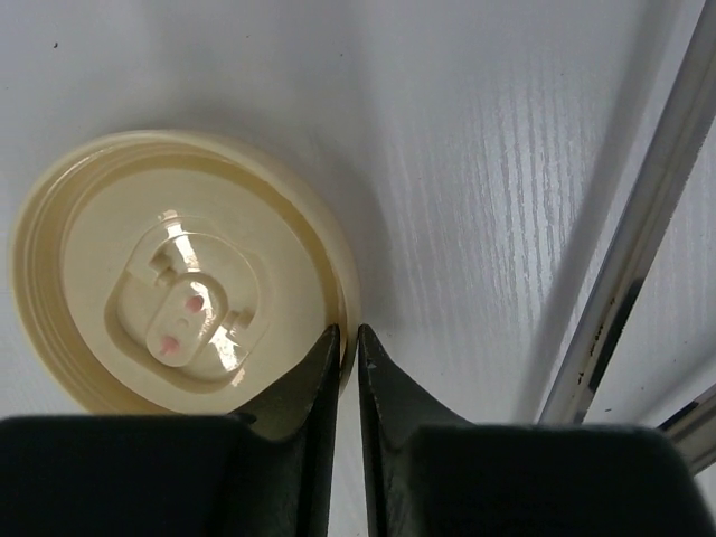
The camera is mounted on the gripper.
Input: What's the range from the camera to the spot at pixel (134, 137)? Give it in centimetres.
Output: Around 13.0 cm.
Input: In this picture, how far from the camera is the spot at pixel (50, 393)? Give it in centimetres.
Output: Around 18.1 cm.
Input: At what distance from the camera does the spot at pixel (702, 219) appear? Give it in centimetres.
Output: Around 13.0 cm.
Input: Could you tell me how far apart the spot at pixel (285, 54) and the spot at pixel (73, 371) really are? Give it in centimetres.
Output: Around 13.5 cm.
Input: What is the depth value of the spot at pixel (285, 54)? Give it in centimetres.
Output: Around 12.7 cm.
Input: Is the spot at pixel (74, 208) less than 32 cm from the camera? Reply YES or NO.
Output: YES.
